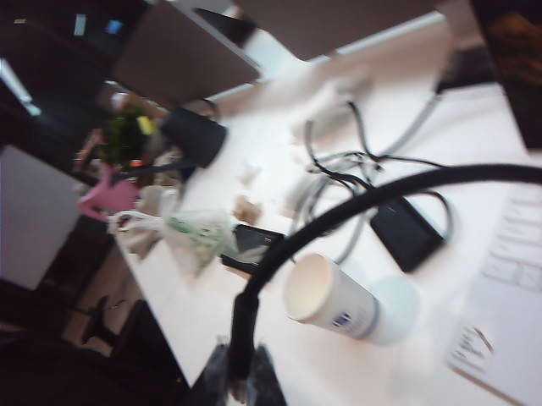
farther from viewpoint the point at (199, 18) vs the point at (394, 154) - the point at (199, 18)
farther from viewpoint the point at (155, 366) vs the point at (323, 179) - the point at (155, 366)
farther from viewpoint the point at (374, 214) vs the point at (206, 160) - the point at (206, 160)
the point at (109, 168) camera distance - 1500mm
